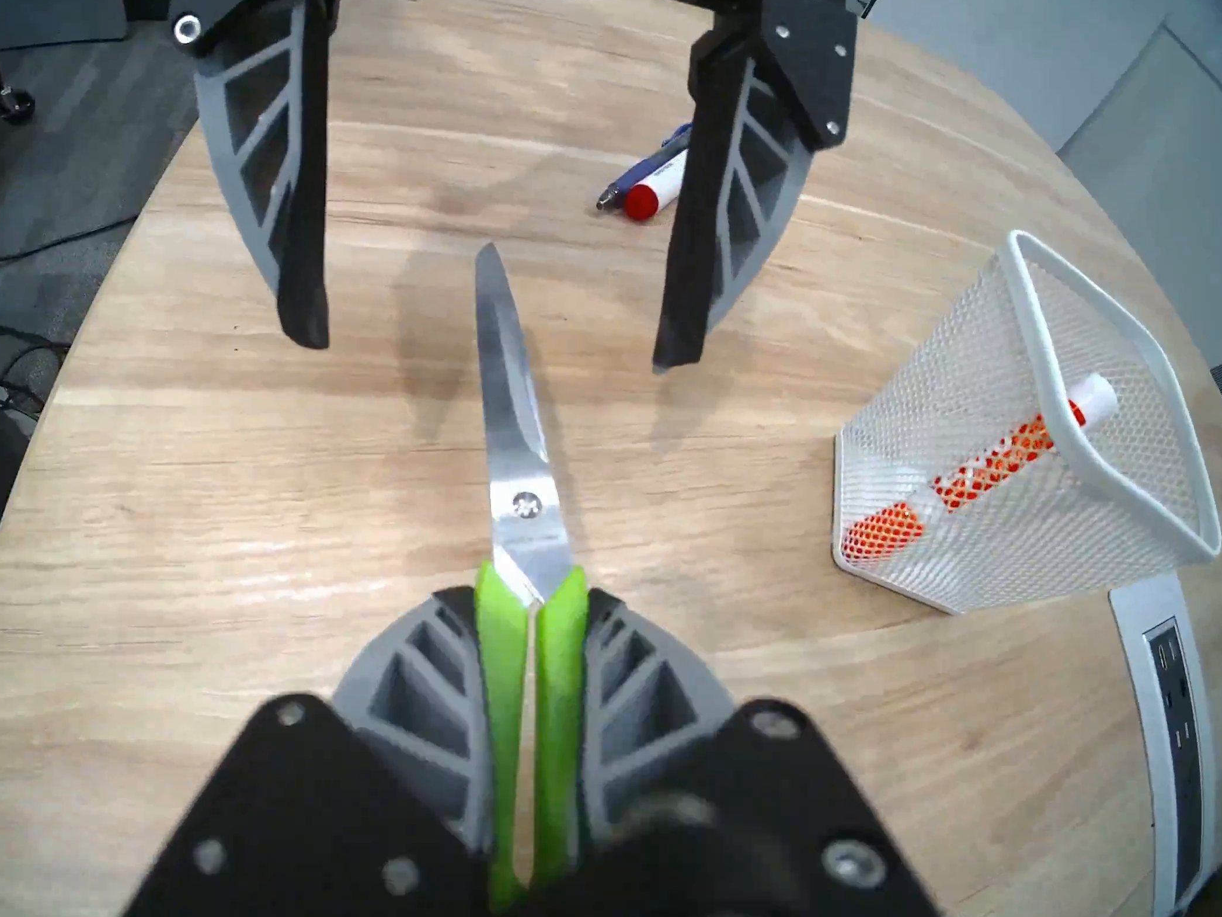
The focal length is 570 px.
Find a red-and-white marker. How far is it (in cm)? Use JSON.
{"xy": [659, 189], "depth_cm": 27.8}
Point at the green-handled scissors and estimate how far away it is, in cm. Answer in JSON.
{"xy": [529, 571], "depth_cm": 12.1}
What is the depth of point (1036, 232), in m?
0.45
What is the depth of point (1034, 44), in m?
1.47
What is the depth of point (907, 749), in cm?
18.3
